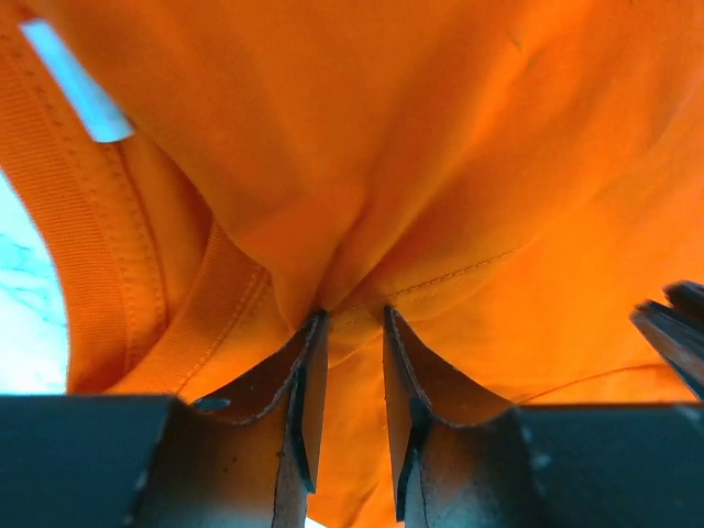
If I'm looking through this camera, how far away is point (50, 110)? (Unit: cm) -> 10.1 centimeters.
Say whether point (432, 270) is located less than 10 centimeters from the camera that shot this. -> No
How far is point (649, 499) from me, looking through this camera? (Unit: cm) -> The camera is 3.0 centimeters from point (649, 499).
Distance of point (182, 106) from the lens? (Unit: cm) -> About 10.0 centimeters.
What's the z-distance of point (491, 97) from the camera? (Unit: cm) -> 11.0 centimeters.
